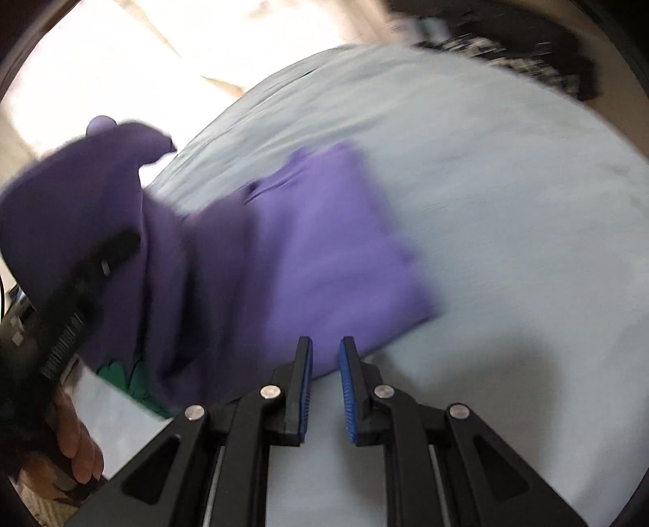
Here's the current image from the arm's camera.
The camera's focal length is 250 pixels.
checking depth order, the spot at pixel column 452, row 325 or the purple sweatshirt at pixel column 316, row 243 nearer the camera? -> The spot at pixel column 452, row 325
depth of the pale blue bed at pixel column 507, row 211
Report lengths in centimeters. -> 14.3 cm
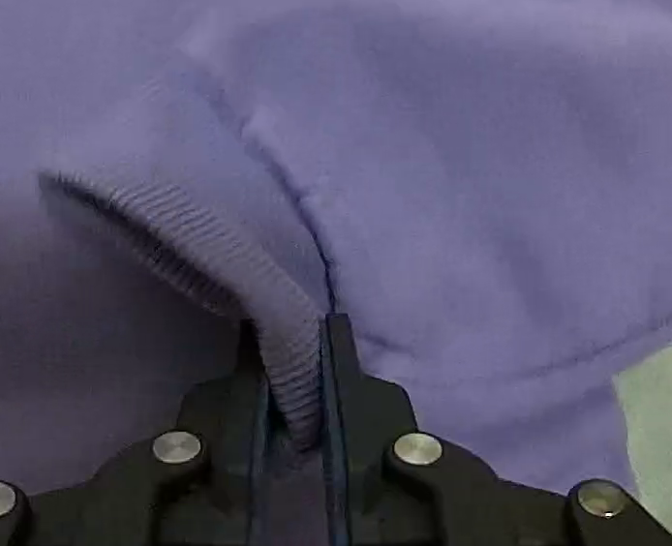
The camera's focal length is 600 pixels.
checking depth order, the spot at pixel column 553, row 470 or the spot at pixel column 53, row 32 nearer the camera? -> The spot at pixel column 53, row 32
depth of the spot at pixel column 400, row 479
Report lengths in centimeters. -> 7.9 cm
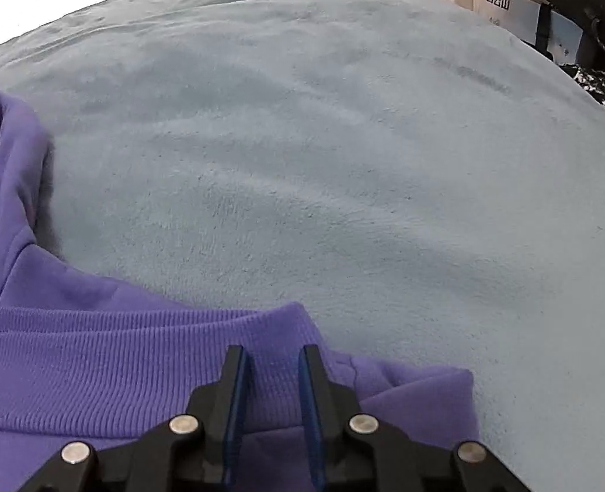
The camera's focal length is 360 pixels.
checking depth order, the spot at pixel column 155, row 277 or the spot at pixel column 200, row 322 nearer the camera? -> The spot at pixel column 200, row 322
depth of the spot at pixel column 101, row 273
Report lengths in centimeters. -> 14.6 cm
